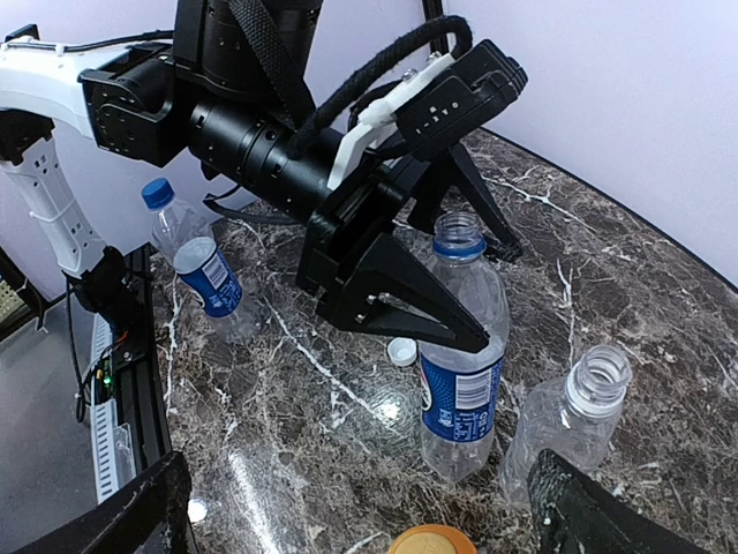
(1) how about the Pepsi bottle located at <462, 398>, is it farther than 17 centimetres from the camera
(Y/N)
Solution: Y
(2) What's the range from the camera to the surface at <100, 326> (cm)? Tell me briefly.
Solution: 58.0 centimetres.
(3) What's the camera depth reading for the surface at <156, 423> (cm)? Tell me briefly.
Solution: 42.7 centimetres, roughly.
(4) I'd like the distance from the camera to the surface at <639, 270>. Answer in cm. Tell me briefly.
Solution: The surface at <639, 270> sits about 42.6 centimetres away.
